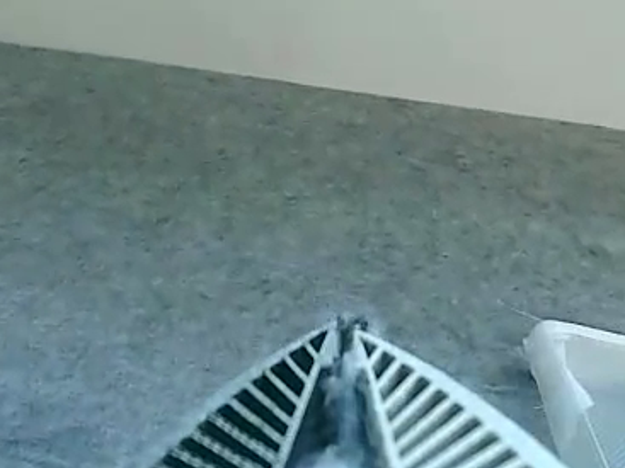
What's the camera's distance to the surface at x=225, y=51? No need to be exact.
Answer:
50cm
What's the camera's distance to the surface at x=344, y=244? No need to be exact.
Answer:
43cm
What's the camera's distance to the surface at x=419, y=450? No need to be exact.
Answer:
10cm
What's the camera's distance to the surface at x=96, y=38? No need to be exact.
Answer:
51cm
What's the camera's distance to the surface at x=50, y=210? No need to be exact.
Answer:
43cm
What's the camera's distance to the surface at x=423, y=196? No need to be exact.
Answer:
47cm
